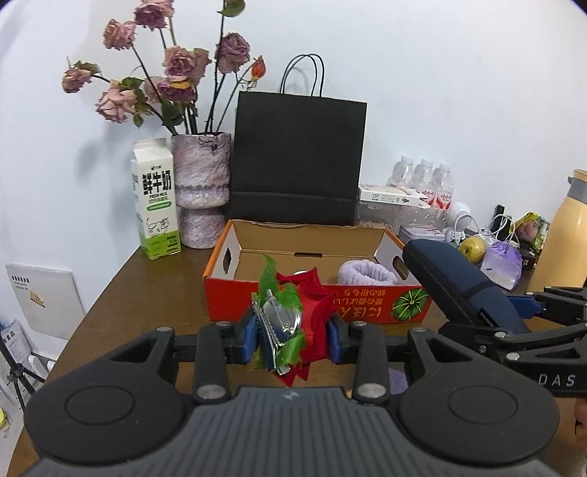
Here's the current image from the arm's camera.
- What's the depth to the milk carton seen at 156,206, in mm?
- 472 mm
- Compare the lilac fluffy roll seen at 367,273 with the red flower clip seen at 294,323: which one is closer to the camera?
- The red flower clip
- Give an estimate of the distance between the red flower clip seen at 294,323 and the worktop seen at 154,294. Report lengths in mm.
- 364 mm
